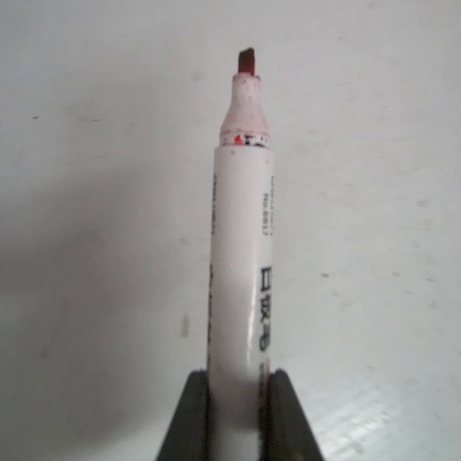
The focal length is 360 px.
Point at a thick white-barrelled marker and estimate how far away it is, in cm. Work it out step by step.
Location: (243, 162)
Edge pixels: (210, 277), (271, 279)
Size in pixels = √((271 - 210)² + (279 - 277)²) = 61 px
Real size ≈ 1.4 cm
Distance from the camera = focal length × real size / size in pixels = 360 × 1.4 / 61 = 8.3 cm
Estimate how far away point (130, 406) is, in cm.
13.4
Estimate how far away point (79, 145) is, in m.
0.150
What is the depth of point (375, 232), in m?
0.180
